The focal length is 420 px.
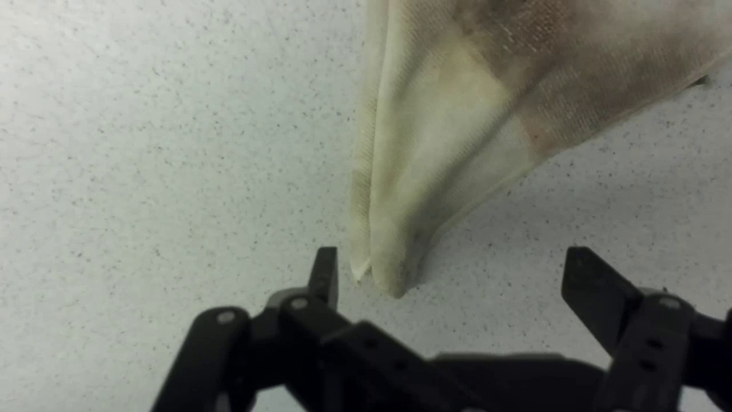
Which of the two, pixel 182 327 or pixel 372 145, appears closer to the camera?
pixel 372 145

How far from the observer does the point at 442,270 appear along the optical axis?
286mm

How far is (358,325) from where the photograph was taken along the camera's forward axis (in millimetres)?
99

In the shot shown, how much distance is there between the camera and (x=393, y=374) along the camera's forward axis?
83 millimetres

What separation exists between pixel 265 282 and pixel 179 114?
12.1 centimetres

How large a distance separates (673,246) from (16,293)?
0.448m

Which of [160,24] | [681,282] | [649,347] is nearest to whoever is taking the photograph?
[649,347]

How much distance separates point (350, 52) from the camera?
0.235m

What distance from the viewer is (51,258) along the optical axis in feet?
0.924

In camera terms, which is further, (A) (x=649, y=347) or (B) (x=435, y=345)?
(B) (x=435, y=345)

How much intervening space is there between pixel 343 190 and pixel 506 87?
11.2 cm

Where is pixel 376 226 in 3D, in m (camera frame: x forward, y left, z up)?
(0.257, -0.006, -0.012)

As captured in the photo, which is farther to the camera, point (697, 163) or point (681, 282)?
point (681, 282)

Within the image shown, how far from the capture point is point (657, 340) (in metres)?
0.092

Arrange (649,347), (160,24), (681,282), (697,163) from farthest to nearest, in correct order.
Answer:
(681,282) → (697,163) → (160,24) → (649,347)

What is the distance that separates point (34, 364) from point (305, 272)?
218 mm

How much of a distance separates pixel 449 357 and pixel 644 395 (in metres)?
0.038

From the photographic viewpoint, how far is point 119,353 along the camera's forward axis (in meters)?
0.308

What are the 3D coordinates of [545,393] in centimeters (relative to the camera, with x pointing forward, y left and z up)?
(8.5, -3.6, -3.8)

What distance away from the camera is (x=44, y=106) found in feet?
0.806

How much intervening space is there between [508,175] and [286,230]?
144 mm

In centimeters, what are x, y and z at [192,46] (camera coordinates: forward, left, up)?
(23.4, 9.8, 8.9)

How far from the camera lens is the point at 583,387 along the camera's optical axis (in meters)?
0.087
